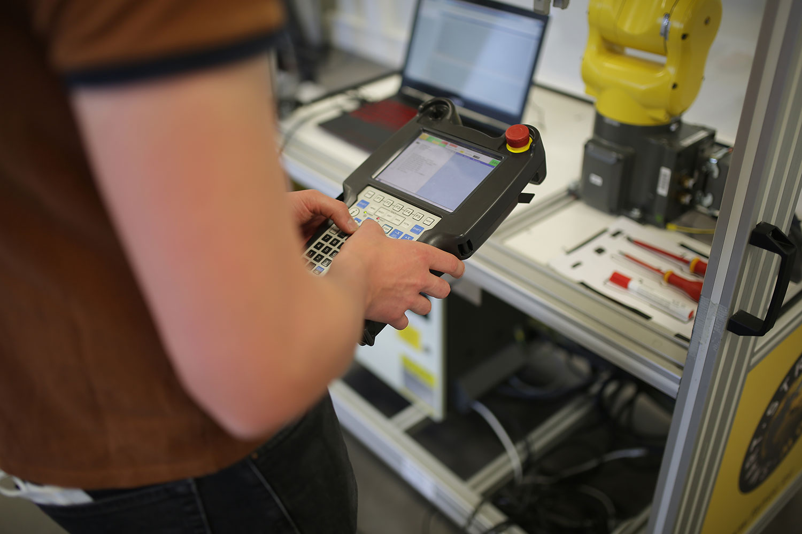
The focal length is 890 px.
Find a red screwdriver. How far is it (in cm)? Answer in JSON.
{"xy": [672, 279], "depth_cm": 144.6}
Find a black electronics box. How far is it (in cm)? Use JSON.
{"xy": [644, 168], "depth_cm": 156.9}
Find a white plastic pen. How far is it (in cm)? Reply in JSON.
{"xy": [654, 297], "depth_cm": 143.6}
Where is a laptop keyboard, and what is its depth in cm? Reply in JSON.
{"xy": [385, 114], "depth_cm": 204.1}
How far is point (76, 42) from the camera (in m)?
0.788
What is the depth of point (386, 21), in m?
2.585
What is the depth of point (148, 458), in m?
1.024
